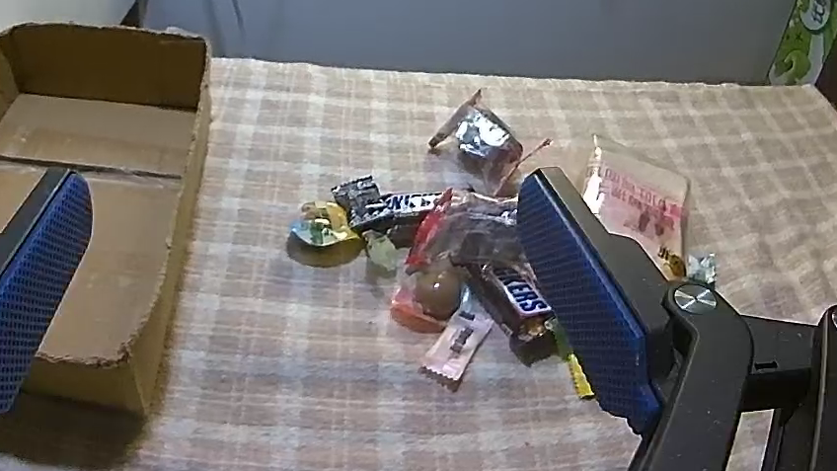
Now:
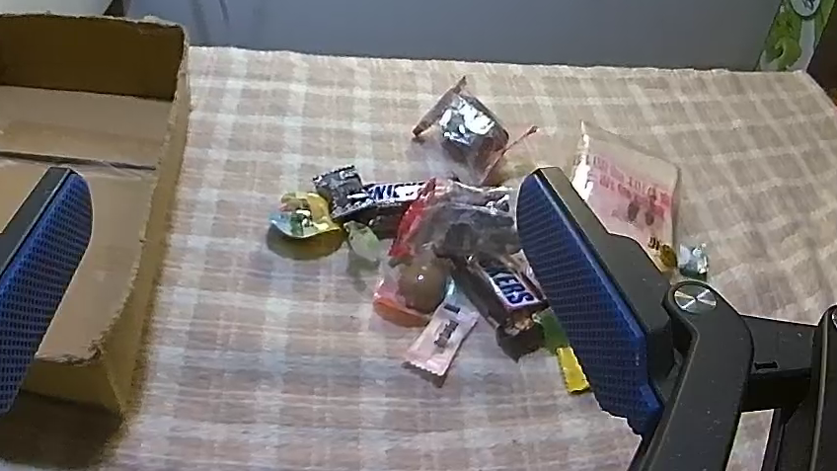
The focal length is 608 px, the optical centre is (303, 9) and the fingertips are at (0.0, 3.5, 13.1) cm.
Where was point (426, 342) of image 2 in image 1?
[442, 348]
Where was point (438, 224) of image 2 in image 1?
[454, 234]
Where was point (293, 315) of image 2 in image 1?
[313, 321]
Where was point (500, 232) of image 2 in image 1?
[515, 241]
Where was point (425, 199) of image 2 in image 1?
[442, 210]
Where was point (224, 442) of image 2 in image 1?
[245, 444]
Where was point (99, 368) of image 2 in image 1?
[126, 371]
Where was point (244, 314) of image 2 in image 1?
[265, 320]
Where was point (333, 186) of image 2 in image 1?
[351, 196]
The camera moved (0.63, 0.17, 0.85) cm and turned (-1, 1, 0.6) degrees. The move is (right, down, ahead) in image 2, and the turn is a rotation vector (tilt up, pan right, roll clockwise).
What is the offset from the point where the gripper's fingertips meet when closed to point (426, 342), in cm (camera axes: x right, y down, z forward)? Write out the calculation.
Same point in image 1: (442, 348)
Lens distortion: too large to triangulate
Depth by eye: about 26.8 cm
Right of the camera: about 6.2 cm
Down from the camera: about 16.7 cm
Offset = (right, down, depth) - fingertips = (6.2, 16.7, 26.8) - (0.0, 3.5, 13.1) = (6.2, 13.2, 13.7) cm
Would the fingertips close on that exact spot? no
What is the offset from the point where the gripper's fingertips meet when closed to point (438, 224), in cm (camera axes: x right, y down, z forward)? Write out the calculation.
Same point in image 1: (454, 234)
Lens distortion: too large to triangulate
Depth by eye: about 30.5 cm
Right of the camera: about 7.2 cm
Down from the camera: about 11.5 cm
Offset = (right, down, depth) - fingertips = (7.2, 11.5, 30.5) - (0.0, 3.5, 13.1) = (7.2, 8.0, 17.4) cm
Would the fingertips close on that exact spot? no
